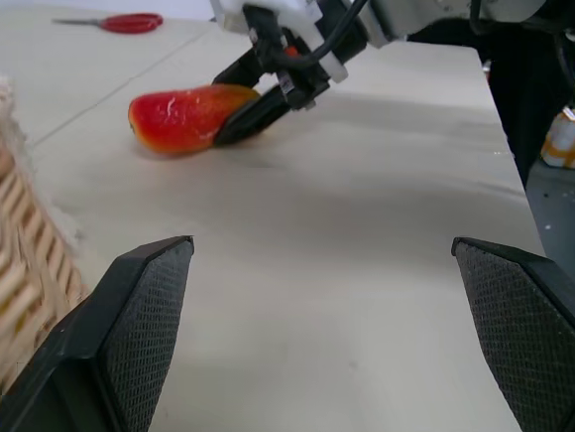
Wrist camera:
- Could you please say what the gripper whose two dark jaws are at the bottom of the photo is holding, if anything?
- It isn't holding anything; its jaws are open and empty.
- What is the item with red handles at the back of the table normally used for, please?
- It looks like a pair of scissors, which is normally used for cutting things such as paper.
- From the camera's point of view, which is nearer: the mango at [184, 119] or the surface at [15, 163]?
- The surface at [15, 163].
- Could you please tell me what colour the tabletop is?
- White or pale grey
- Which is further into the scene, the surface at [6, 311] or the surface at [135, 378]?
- The surface at [6, 311].
